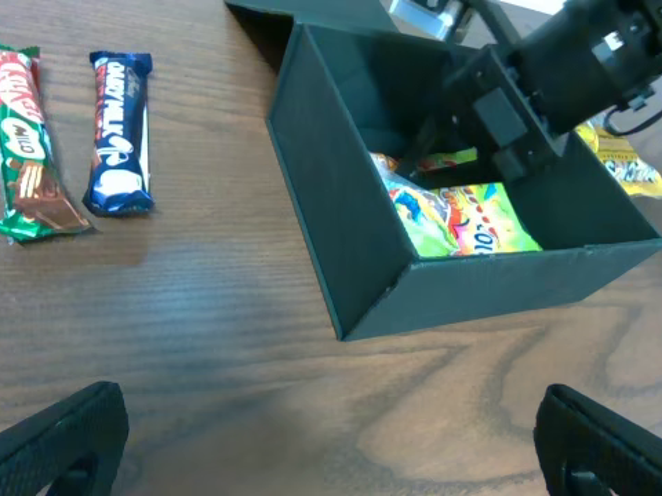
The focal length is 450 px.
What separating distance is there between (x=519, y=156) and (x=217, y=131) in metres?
0.194

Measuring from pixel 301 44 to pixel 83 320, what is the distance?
0.200m

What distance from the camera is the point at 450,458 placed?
0.745 feet

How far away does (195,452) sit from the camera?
0.188 metres

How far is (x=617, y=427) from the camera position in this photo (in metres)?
0.071

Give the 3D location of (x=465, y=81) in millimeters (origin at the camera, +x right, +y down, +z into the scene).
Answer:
(72, -89, 241)

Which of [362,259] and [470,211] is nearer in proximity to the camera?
[362,259]

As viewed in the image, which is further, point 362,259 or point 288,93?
point 288,93

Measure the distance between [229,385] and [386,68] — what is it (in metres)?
0.241

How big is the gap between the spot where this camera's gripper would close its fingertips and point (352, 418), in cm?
13.7

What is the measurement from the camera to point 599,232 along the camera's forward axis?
12.19 inches

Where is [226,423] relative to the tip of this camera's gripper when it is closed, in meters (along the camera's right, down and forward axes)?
(-0.045, 0.045, 0.104)

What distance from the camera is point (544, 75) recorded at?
227 mm

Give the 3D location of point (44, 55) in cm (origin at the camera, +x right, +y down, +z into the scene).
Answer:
(-18.9, -12.7, 29.1)

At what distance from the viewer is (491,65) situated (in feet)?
0.729

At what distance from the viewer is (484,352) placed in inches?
10.88

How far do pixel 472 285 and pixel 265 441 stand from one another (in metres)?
0.124

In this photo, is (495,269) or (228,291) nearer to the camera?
(495,269)

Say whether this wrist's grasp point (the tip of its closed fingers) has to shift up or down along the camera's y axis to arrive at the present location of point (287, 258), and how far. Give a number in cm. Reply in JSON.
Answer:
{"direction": "up", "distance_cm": 2.8}

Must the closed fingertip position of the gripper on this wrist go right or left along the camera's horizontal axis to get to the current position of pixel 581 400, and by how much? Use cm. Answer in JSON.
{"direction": "right", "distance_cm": 4.8}

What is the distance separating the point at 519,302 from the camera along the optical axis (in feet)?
0.930

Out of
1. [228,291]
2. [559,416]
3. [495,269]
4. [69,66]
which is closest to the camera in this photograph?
[559,416]

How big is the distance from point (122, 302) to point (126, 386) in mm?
42

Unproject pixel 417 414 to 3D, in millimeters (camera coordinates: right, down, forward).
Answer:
(45, 88, 236)

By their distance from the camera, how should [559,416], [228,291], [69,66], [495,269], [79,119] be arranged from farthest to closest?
1. [69,66]
2. [79,119]
3. [228,291]
4. [495,269]
5. [559,416]

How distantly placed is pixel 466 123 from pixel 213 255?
0.160m

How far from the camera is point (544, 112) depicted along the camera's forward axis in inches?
9.21
